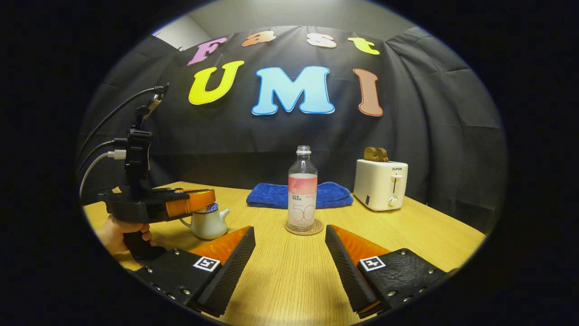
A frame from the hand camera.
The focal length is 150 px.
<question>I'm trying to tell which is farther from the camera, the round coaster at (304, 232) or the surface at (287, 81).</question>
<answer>Probably the surface at (287, 81).</answer>
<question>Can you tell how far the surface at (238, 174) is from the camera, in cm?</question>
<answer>The surface at (238, 174) sits about 62.9 cm away.</answer>
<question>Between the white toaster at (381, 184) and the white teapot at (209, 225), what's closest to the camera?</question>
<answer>The white teapot, it seems.</answer>
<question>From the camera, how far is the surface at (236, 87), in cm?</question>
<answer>Close to 56.4 cm.</answer>
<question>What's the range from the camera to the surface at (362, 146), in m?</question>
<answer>The depth is 0.570 m.</answer>
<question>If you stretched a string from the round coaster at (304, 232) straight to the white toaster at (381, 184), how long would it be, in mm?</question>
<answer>Best guess: 255 mm.</answer>
